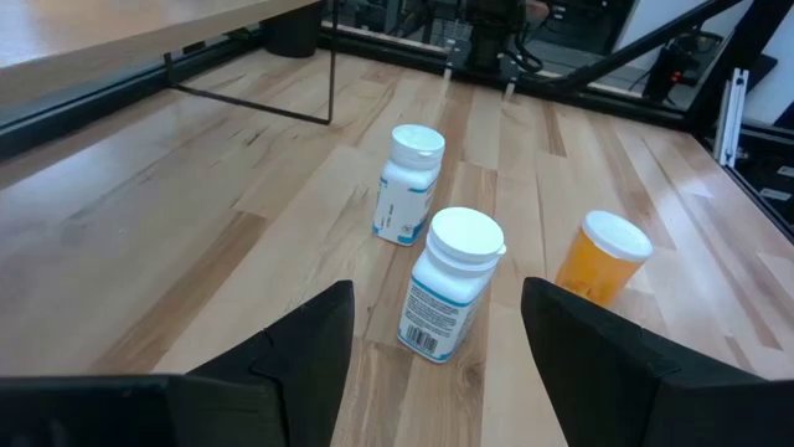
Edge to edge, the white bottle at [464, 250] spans 39 mm.
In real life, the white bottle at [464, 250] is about 90 mm long.
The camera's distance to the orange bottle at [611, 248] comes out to 248 mm.
